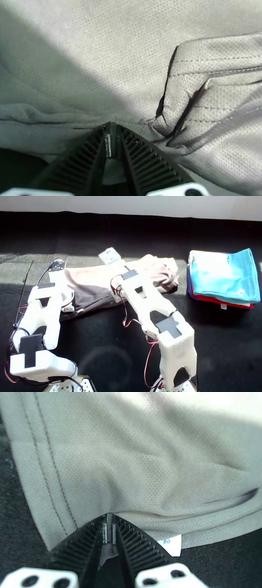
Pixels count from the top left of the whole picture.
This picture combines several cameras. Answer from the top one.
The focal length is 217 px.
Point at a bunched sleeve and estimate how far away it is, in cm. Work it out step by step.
Location: (227, 110)
Edges: (214, 38), (214, 182)
Size in pixels = 182 - 38 = 144 px
Actual size: about 8.5 cm
Depth = focal length * actual size / size in pixels = 217 * 8.5 / 144 = 12.8 cm
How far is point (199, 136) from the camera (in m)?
0.125
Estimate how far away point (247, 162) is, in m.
0.124
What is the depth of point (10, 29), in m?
0.122
